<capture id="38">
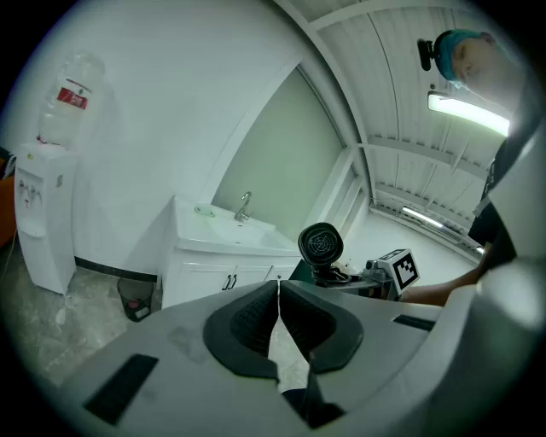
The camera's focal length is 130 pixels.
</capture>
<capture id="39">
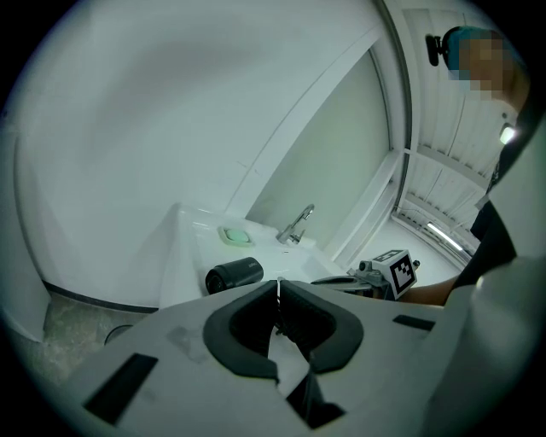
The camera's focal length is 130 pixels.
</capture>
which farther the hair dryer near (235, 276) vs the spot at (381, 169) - the spot at (381, 169)
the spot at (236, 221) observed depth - 503 mm
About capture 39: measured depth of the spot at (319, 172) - 867 mm
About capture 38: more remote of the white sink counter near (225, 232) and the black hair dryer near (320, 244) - the white sink counter
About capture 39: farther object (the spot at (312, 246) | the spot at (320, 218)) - the spot at (320, 218)
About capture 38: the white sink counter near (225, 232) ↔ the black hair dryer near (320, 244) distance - 855 mm
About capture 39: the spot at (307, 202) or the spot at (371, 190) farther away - the spot at (371, 190)
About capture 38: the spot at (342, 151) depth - 2042 mm
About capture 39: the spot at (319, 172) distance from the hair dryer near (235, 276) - 869 mm
